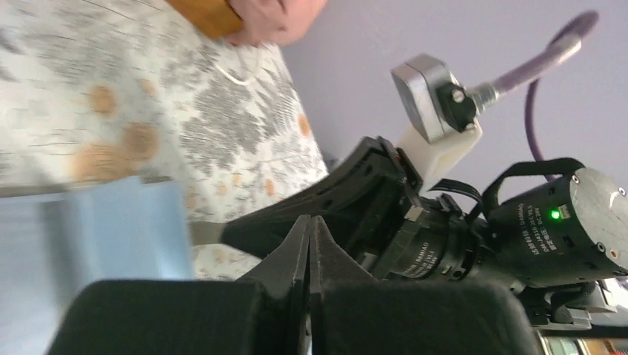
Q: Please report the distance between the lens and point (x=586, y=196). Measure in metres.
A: 0.157 m
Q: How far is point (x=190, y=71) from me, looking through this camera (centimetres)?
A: 31.8 cm
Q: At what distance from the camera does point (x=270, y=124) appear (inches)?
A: 17.7 in
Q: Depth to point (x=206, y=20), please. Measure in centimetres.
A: 32.7 cm
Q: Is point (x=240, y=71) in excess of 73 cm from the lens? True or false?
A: False
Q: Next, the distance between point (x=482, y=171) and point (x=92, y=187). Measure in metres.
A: 0.606 m
